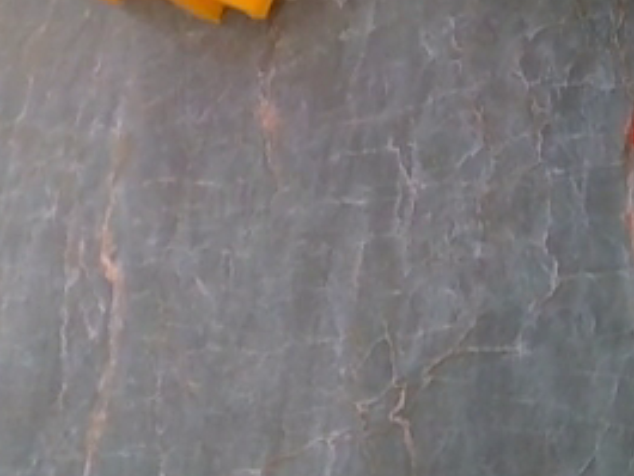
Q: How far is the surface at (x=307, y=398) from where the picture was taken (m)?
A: 0.377 metres
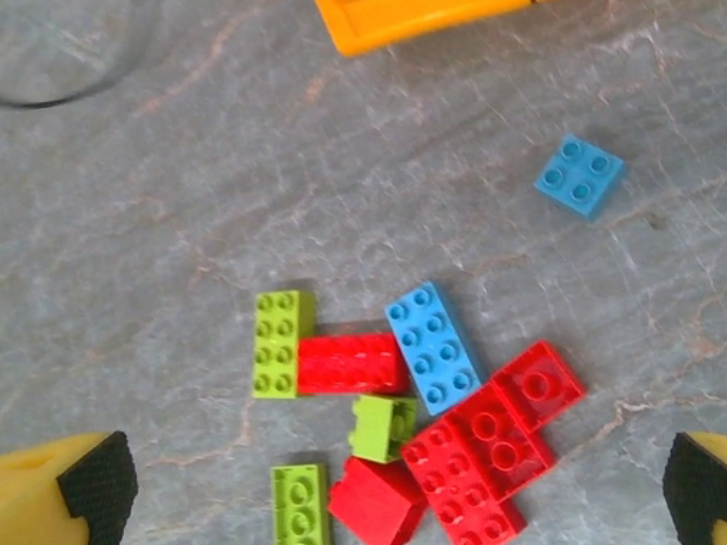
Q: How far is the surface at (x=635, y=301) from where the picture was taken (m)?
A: 0.266 metres
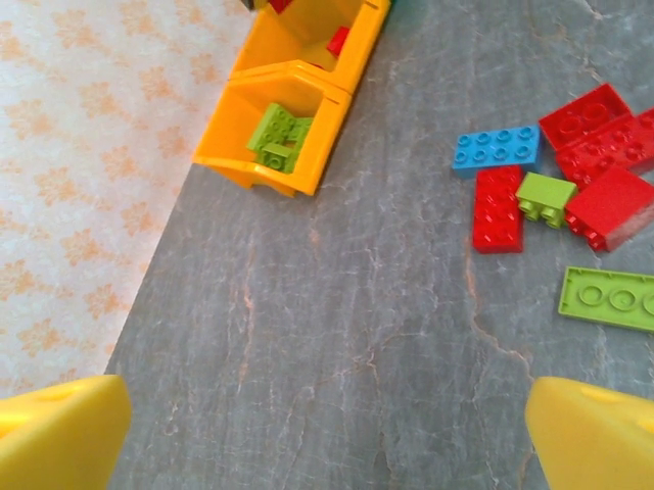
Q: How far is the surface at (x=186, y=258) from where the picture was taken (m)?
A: 0.590 metres
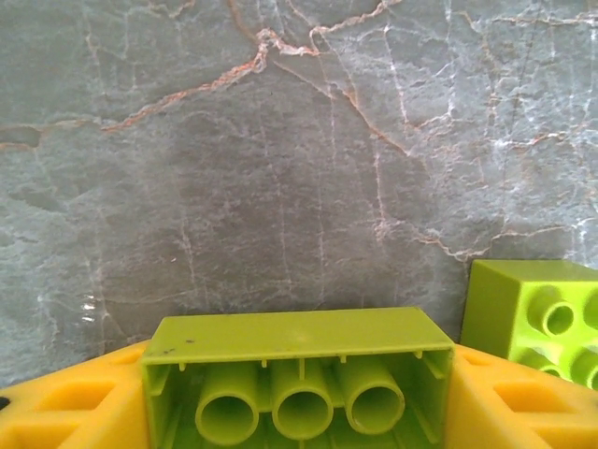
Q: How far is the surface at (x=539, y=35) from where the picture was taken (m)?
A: 0.095 metres
